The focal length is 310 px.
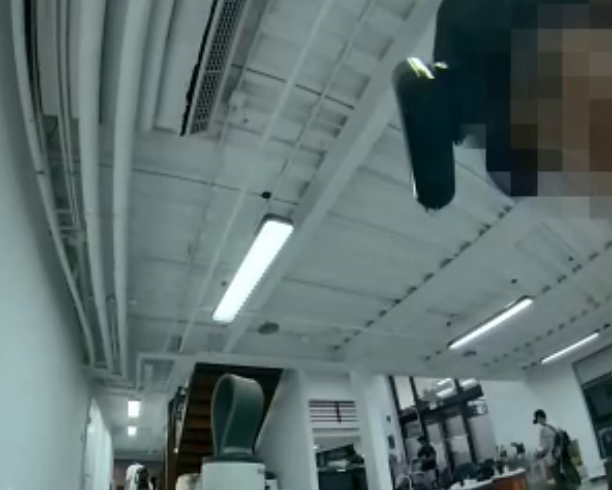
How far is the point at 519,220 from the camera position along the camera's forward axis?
2.738 metres

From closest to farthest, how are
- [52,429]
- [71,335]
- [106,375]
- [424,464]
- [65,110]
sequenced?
[65,110], [52,429], [71,335], [106,375], [424,464]

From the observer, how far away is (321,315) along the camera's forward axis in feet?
11.518

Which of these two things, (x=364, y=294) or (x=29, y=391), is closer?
(x=29, y=391)

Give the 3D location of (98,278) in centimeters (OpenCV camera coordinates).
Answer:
(-140.5, 16.0, 185.4)

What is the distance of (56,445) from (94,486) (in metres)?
2.426

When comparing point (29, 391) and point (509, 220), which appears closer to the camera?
point (29, 391)

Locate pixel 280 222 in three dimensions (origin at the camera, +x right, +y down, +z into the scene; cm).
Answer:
(-14.8, -13.5, 187.7)

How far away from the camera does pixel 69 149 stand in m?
1.319

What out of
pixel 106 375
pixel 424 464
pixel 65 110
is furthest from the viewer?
pixel 424 464

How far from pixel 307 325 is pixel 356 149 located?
2275 millimetres

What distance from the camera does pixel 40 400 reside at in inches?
56.61

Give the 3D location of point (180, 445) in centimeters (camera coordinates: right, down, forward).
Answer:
(-185.5, 302.1, 383.1)

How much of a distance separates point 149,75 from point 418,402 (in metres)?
5.274

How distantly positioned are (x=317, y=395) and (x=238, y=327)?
1.678 m

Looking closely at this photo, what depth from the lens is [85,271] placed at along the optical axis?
76.33 inches

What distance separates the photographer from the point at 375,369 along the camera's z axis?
4155 mm

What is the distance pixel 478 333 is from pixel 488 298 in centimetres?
45.1

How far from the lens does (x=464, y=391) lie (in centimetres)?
494.3

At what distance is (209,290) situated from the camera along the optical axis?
2799 mm

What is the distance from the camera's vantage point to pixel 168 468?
11.919ft

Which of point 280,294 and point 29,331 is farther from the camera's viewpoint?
point 280,294

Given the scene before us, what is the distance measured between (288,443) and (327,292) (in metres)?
2.127
